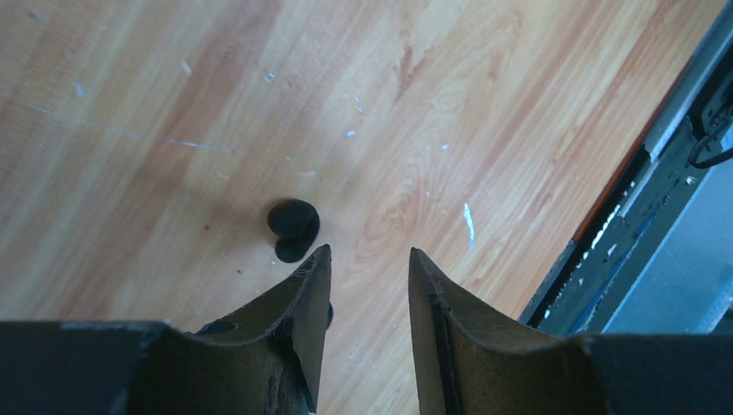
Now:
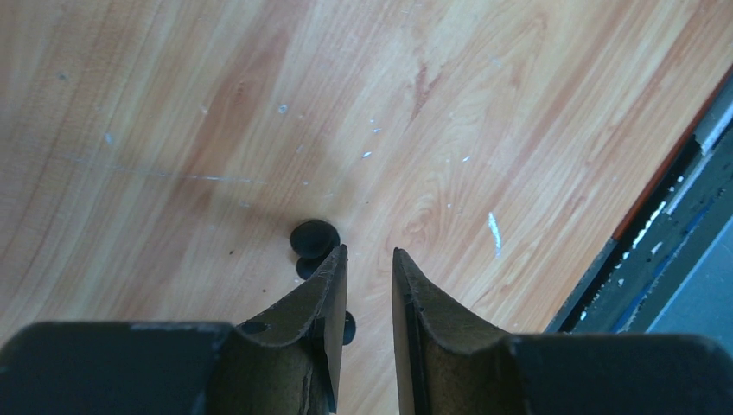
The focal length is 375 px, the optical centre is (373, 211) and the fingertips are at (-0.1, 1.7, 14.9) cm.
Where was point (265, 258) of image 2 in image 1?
[242, 236]
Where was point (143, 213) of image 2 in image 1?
[112, 177]
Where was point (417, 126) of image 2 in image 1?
[401, 109]
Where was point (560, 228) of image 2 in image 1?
[529, 224]
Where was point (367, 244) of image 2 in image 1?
[347, 227]
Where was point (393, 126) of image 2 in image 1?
[378, 107]
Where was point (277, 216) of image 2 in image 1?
[257, 192]
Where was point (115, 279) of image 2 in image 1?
[76, 250]
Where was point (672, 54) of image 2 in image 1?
[627, 63]
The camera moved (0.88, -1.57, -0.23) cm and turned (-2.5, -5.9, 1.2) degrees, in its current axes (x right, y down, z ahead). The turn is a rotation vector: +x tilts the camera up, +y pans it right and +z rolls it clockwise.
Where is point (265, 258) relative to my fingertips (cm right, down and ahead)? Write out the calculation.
Same point in image 1: (242, 236)
Lens distortion: small
With the camera's turn undone = (242, 236) rotated by (2.5, 5.9, -1.2) degrees = (285, 221)
Shift in y = 221 - 258 = -37 px
Pixels from centre = 221 - 211 = 10 px
Depth = (focal length * move down - pixels from centre * move ahead) / shift = (375 * (-1.57) - 10 * (-0.23)) / (-37) = (-588.75 - (-2.3)) / (-37) = -586.45 / (-37) = 15.9 cm
Right of the camera = (x - centre x) * depth / focal length = (265 - 373) * 15.9 / 375 = -4.6 cm
Down from the camera = (y - centre y) * depth / focal length = (258 - 211) * 15.9 / 375 = 2.0 cm
From the fingertips = (right, down, depth) - fingertips = (-4.6, 2.0, 15.9) - (-0.1, 1.7, 14.9) = (-4.5, 0.3, 1.0) cm
Between the fingers? maybe
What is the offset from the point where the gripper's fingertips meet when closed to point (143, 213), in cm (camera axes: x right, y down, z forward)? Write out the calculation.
Same point in image 1: (112, 177)
Lens distortion: small
With the camera's turn undone = (112, 177) rotated by (2.5, 5.9, -1.2) degrees = (164, 168)
Shift in y = 168 - 213 = -45 px
Pixels from centre = 168 - 211 = -43 px
Depth = (focal length * move down - pixels from centre * move ahead) / shift = (375 * (-1.57) - (-43) * (-0.23)) / (-45) = (-588.75 - 9.89) / (-45) = -598.64 / (-45) = 13.3 cm
Right of the camera = (x - centre x) * depth / focal length = (143 - 373) * 13.3 / 375 = -8.2 cm
Down from the camera = (y - centre y) * depth / focal length = (213 - 211) * 13.3 / 375 = 0.1 cm
From the fingertips = (right, down, depth) - fingertips = (-8.2, 0.1, 13.3) - (-0.1, 1.7, 14.9) = (-8.1, -1.6, -1.6) cm
Between the fingers? no
